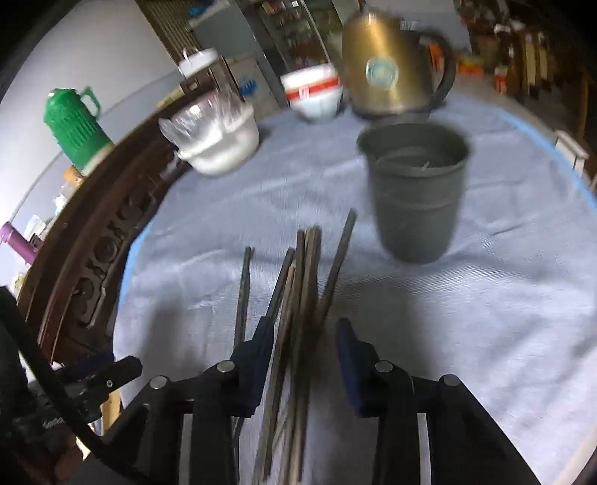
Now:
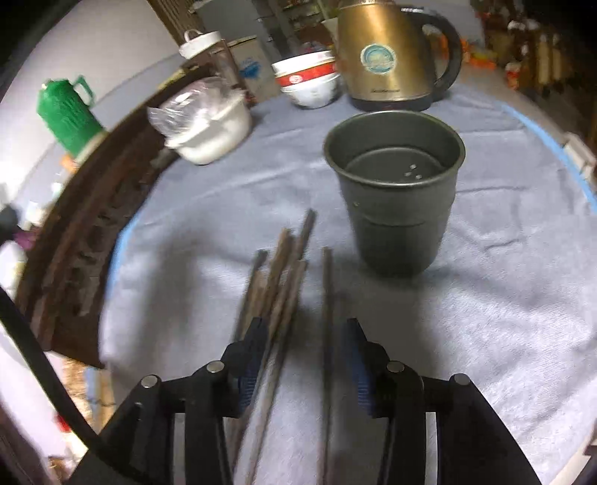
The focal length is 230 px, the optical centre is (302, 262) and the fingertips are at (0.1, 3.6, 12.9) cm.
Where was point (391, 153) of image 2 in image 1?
[407, 154]
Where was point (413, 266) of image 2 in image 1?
[430, 252]
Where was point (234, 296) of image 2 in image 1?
[262, 294]
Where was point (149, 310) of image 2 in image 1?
[165, 316]
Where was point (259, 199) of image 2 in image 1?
[276, 205]
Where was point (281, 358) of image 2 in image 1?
[304, 352]
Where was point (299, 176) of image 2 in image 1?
[315, 183]
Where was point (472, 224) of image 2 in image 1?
[478, 215]
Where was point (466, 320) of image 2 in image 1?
[483, 295]
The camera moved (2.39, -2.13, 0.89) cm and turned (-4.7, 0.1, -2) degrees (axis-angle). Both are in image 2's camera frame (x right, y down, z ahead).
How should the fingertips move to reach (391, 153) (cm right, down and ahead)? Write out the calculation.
Same point in image 1: (407, 154)
Lens distortion: too large to triangulate
Depth ≈ 14.5 cm
Right of the camera ≈ 6.5 cm
Down from the camera ≈ -8.0 cm
Offset = (right, down, depth) − fingertips = (6.5, -8.0, 14.5) − (0.1, 3.6, 12.9) = (6.4, -11.6, 1.6) cm
If I closed now, would that point be between the fingertips? no
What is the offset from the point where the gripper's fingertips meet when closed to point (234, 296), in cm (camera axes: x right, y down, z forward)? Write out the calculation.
Same point in image 1: (262, 294)
Lens distortion: too large to triangulate
Depth ≈ 21.6 cm
Right of the camera ≈ -6.6 cm
Down from the camera ≈ 3.3 cm
Offset = (right, down, depth) − fingertips = (-6.6, 3.3, 21.6) − (0.1, 3.6, 12.9) = (-6.7, -0.3, 8.7) cm
If I closed now, would that point be between the fingertips? no
